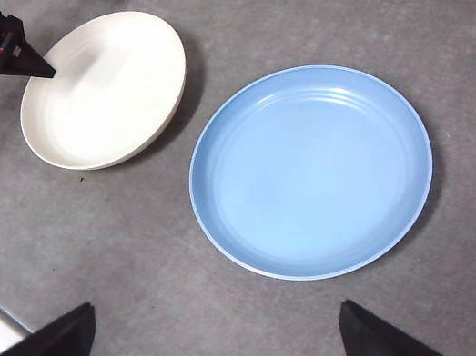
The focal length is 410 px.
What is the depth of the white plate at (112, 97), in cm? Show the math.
True size ~ 19.7 cm
Edges: (40, 156), (170, 26)
Apparent size = sqrt((170 - 40)**2 + (156 - 26)**2) = 184 px
Depth = focal length * true size / apparent size = 410 * 19.7 / 184 = 43.9 cm
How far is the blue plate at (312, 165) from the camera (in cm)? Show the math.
True size ~ 19.7 cm
Edges: (190, 172), (431, 172)
Apparent size = 431 - 190 = 241 px
Depth = focal length * true size / apparent size = 410 * 19.7 / 241 = 33.5 cm
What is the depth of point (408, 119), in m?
0.339
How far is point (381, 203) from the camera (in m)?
0.336
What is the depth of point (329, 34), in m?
0.414
